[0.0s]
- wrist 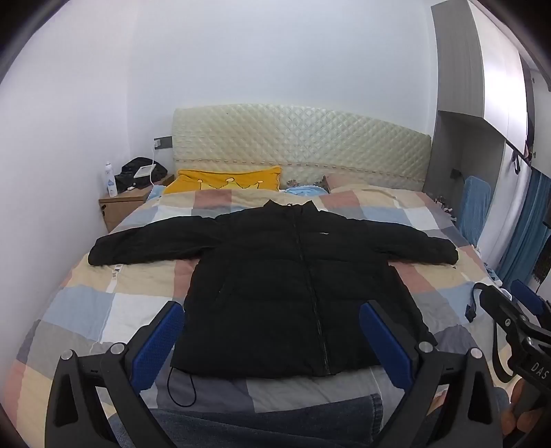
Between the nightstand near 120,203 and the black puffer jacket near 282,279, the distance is 1138 mm.
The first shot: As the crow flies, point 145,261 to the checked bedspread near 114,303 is 179 mm.
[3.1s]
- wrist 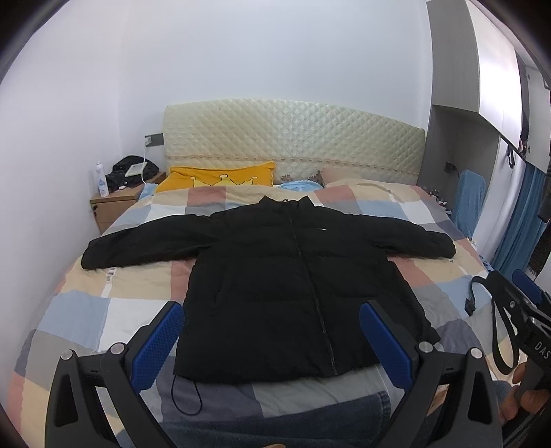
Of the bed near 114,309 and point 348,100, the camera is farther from point 348,100.
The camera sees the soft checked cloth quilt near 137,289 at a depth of 474 mm.
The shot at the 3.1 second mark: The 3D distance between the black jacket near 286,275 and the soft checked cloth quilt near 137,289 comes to 400 mm.
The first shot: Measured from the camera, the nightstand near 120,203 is 1036 mm away.
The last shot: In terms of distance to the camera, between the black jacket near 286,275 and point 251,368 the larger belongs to the black jacket near 286,275.
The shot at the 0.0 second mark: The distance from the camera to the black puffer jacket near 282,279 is 516 mm.
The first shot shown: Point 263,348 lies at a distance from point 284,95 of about 1316 mm.
